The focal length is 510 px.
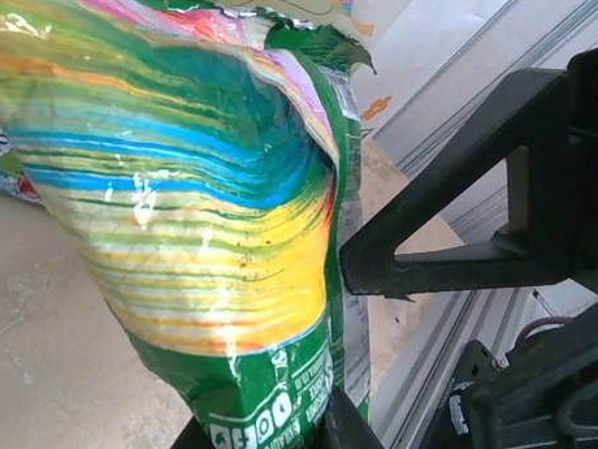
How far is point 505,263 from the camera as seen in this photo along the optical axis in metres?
0.151

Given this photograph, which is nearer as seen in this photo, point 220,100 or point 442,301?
point 220,100

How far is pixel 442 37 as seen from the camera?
0.323 m

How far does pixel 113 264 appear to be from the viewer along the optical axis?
63mm

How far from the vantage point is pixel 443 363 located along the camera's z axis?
51.4 cm

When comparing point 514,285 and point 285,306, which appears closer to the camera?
point 285,306

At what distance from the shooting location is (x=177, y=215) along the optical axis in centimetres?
6.5

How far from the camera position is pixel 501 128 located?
5.30 inches

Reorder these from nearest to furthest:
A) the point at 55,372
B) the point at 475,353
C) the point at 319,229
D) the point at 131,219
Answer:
the point at 131,219 → the point at 319,229 → the point at 55,372 → the point at 475,353

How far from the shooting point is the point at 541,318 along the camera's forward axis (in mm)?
688

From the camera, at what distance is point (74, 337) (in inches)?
11.97

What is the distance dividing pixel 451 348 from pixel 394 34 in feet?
1.173

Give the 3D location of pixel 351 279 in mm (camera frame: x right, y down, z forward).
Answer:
(13, 14, 131)

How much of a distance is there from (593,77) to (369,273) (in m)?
0.092

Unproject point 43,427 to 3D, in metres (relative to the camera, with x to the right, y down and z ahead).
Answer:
(-0.141, 0.112, 0.267)

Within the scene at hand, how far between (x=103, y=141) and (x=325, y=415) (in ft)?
0.171

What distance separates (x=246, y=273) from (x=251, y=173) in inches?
0.58

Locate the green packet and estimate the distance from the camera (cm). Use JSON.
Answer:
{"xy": [183, 215], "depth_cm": 6.5}
